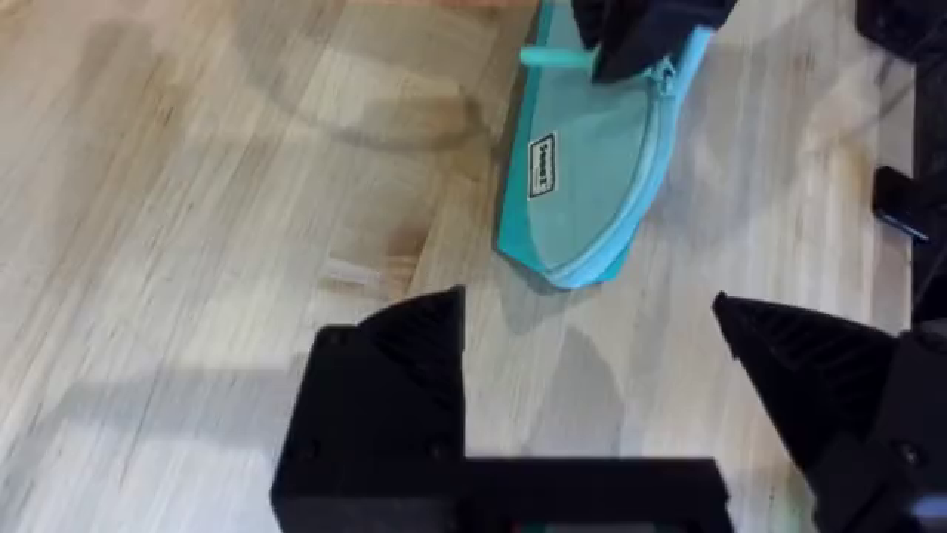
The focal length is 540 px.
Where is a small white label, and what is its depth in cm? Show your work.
Position in the image: (543, 176)
Edge pixels: (543, 138), (543, 194)
Size in pixels = 194 - 138 = 56 px
Physical size ≈ 3.1 cm
Distance from the camera = focal length * physical size / size in pixels = 540 * 3.1 / 56 = 29.9 cm
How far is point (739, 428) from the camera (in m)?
0.332
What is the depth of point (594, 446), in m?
0.302
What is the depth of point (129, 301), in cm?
25.2
